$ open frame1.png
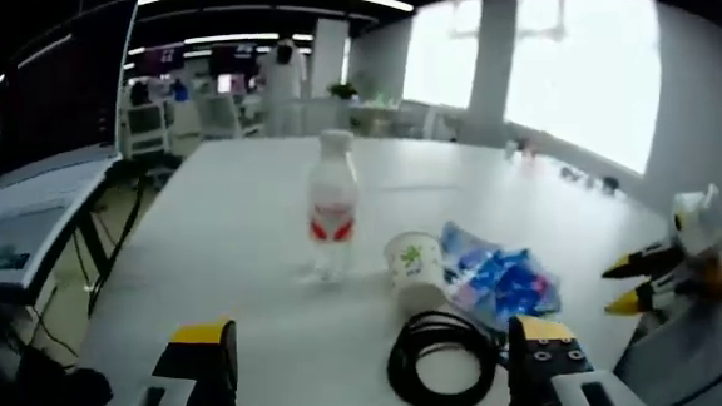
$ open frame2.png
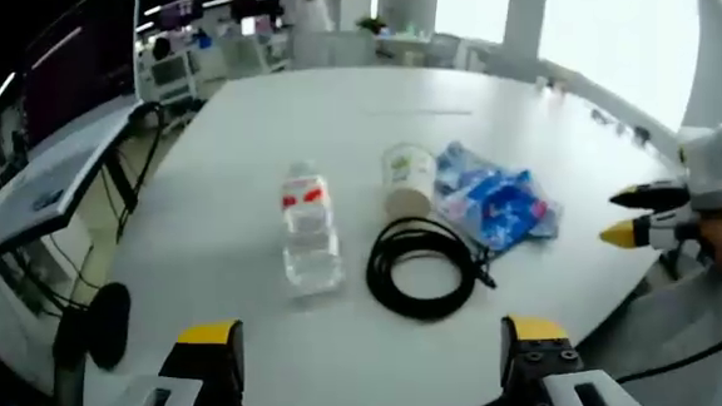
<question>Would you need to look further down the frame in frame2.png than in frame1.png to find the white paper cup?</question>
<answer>no</answer>
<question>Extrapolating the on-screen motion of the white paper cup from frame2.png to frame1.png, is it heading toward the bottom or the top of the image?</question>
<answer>the bottom</answer>
